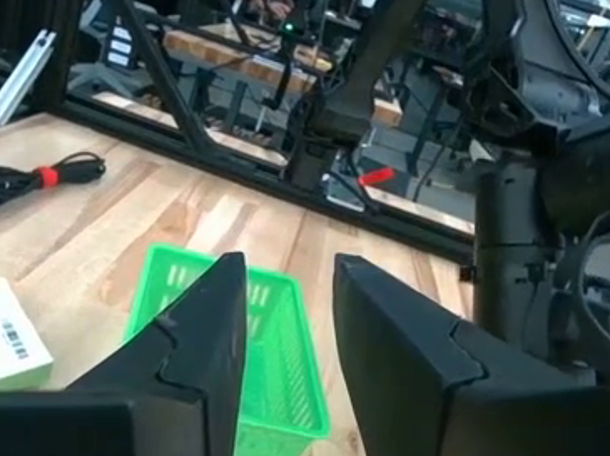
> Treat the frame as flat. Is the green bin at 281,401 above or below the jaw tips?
below
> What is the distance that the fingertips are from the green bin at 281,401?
about 0.255 meters
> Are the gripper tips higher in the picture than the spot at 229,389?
yes
